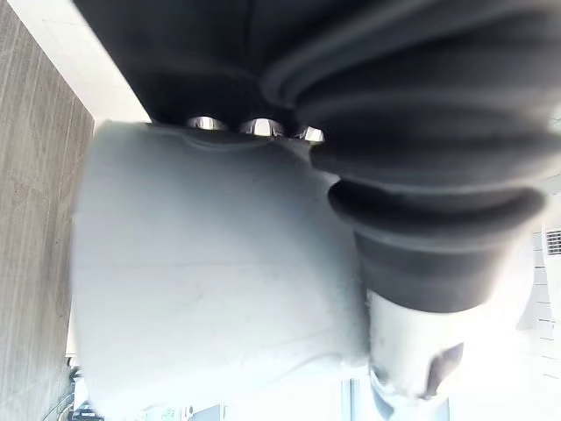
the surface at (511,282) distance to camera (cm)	8.2
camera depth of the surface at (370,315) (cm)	7.6
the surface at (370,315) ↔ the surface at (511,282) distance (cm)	4.7
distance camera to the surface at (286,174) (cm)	8.0
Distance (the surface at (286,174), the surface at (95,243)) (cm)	5.2
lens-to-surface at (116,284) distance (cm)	6.3
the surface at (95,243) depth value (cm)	6.4
